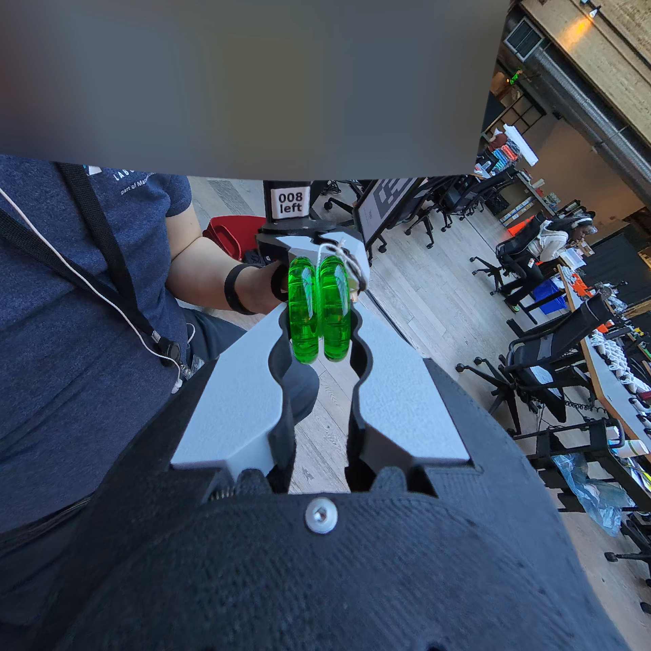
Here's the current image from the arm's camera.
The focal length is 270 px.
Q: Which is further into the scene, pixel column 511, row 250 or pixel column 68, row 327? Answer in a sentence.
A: The farther one is pixel column 511, row 250.
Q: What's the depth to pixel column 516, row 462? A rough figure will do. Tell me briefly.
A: 6 cm.
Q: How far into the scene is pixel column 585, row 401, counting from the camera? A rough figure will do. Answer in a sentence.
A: I'd say 381 cm.
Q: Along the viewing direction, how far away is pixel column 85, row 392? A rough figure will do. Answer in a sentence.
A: I'd say 25 cm.
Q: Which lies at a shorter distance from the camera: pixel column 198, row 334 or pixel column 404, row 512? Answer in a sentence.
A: Pretty sure it's pixel column 404, row 512.
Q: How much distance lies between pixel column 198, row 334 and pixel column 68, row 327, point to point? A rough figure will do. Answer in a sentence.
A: I get 27 cm.
